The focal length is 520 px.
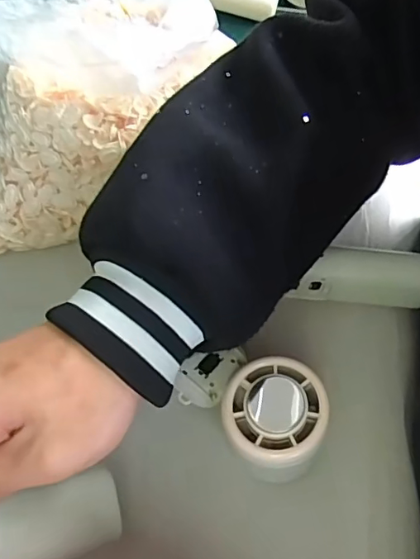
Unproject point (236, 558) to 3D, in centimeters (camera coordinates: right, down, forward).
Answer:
(1.5, 14.7, 27.7)

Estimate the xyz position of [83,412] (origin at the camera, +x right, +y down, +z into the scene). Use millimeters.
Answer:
(-49, 53, 211)

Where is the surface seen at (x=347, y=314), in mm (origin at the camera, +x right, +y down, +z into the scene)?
(93, 23, 341)

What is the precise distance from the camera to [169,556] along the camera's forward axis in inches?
10.82

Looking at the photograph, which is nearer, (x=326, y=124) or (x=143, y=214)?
(x=143, y=214)

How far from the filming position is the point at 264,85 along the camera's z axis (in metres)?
0.277

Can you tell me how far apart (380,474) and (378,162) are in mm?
181

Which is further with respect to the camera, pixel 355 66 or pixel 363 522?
pixel 363 522

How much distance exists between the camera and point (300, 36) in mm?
269

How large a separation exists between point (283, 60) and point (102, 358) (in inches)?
7.13

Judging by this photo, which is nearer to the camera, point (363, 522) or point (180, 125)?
point (180, 125)

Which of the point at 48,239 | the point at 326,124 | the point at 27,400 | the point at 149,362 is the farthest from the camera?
the point at 48,239

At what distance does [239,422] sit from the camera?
0.878 feet

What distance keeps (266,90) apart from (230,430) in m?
0.181

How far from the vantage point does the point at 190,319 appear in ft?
0.760

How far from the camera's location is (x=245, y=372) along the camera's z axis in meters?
0.278

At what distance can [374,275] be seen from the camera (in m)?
0.316

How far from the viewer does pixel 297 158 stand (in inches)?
9.85

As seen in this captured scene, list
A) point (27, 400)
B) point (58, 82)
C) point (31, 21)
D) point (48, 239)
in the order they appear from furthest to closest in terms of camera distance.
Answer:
point (48, 239) > point (58, 82) > point (31, 21) > point (27, 400)

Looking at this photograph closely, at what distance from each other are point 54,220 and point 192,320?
0.158 meters

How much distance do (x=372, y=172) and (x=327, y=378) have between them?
0.132 meters

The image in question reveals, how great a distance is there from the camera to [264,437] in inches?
10.19

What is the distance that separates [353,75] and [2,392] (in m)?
0.219
